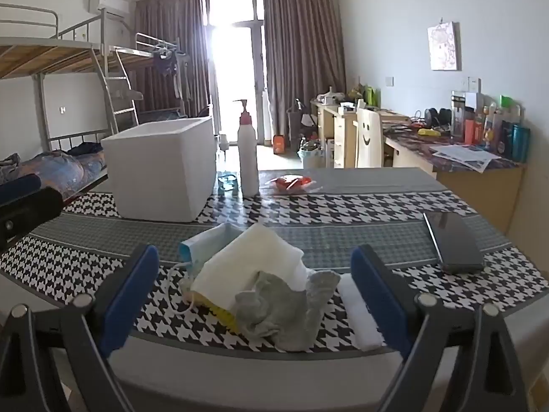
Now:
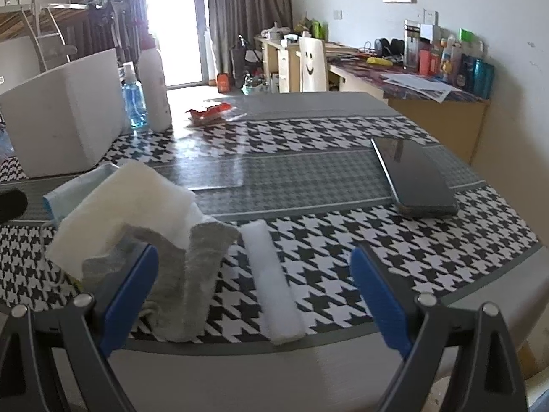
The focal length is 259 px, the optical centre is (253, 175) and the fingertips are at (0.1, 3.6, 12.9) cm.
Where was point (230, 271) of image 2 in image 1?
[329, 307]
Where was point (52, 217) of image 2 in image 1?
[188, 260]
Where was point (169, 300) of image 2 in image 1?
[289, 324]
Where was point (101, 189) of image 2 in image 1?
[237, 244]
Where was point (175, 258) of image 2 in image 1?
[291, 297]
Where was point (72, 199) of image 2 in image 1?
[206, 248]
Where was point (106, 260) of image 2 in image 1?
[254, 294]
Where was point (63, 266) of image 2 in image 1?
[210, 298]
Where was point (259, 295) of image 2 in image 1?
[350, 322]
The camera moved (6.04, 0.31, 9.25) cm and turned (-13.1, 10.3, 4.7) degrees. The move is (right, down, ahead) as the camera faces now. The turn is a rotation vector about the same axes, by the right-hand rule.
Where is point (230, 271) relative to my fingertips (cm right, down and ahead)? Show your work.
In image 1: (329, 307)
Lens distortion: too large to triangulate
Depth by eye ≈ 18.7 cm
Right of the camera ≈ -1.8 cm
Down from the camera ≈ 7.3 cm
From the fingertips = (right, down, depth) - fingertips = (-1.8, 7.3, 18.7) - (0.1, 3.6, 12.9) = (-1.9, 3.7, 5.8) cm
If I closed now, would that point be between the fingertips? no
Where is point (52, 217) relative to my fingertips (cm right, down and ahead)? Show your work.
In image 1: (188, 260)
Lens distortion: too large to triangulate
Depth by eye ≈ 16.9 cm
Right of the camera ≈ -17.2 cm
Down from the camera ≈ 3.7 cm
From the fingertips = (right, down, depth) - fingertips = (-17.2, 3.7, 16.9) - (0.1, 3.6, 12.9) = (-17.3, 0.1, 4.0) cm
If I closed now, would that point be between the fingertips? no
